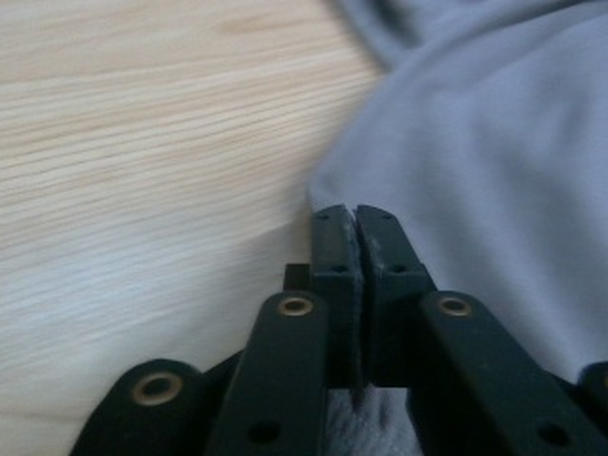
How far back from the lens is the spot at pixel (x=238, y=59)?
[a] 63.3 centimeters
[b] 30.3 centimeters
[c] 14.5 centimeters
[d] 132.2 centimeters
[c] 14.5 centimeters
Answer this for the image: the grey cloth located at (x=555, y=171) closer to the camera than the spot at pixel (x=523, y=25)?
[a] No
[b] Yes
[b] Yes
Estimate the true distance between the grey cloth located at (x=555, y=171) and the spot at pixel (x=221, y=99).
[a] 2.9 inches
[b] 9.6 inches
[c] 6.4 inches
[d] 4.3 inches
[d] 4.3 inches
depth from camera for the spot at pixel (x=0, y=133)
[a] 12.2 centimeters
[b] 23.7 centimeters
[a] 12.2 centimeters
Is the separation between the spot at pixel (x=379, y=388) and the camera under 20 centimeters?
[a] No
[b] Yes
[b] Yes
